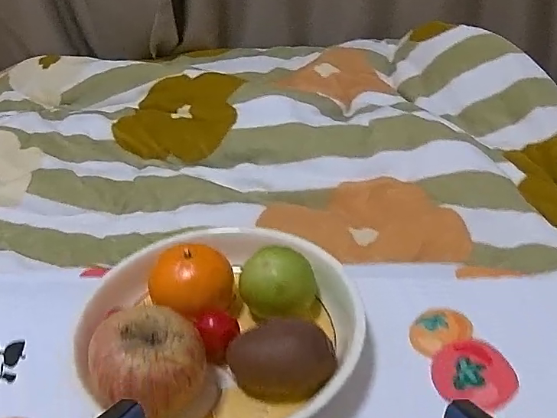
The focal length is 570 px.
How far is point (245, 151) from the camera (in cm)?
90.9
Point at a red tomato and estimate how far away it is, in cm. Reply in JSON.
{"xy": [466, 370], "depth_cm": 36.9}
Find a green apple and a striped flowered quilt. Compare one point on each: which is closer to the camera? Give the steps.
Green apple: pixel (279, 277), depth ≈ 38.3 cm
Striped flowered quilt: pixel (428, 146), depth ≈ 84.8 cm
Depths: 38.3 < 84.8
Closer: green apple
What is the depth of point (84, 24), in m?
1.26
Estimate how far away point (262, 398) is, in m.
0.36
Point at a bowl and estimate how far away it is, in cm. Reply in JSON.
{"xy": [122, 288], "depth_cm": 41.9}
